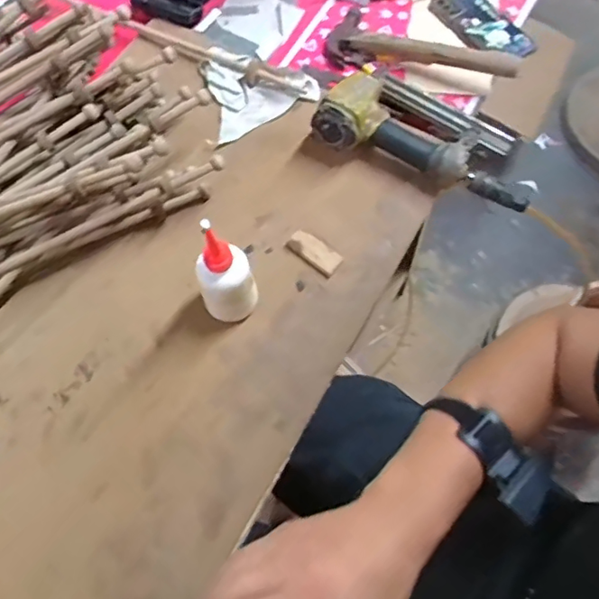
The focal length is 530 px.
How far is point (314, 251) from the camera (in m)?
0.65
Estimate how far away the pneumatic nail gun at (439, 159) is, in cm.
68.8
